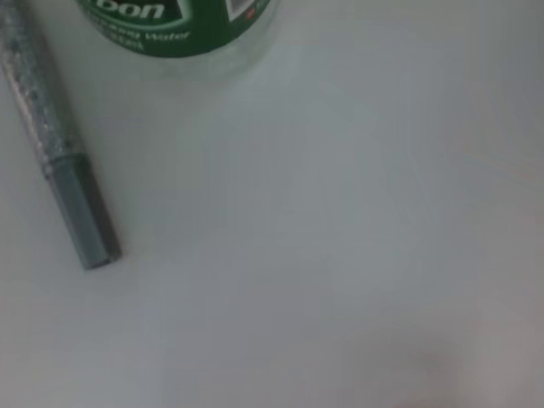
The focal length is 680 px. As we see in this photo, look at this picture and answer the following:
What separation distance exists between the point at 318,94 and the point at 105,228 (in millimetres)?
74

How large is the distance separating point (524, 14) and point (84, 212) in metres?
0.142

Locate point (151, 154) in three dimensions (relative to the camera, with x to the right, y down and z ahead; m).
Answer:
(-0.036, -0.015, 0.203)

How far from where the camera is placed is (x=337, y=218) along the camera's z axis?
0.200m

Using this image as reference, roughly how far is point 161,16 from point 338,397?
0.113m

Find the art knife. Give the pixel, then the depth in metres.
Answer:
[39,105], 0.196 metres

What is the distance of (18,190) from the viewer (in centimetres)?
20.2

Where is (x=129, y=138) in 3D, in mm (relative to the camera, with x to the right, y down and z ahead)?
(-43, -20, 203)

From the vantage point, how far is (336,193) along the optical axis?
7.90 inches

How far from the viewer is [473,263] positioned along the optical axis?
0.648 feet

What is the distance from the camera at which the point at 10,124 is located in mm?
204

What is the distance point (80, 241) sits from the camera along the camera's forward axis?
193 mm

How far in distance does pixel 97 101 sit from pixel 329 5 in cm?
7.6

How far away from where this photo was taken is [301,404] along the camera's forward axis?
0.193 meters

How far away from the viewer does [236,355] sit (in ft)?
0.639
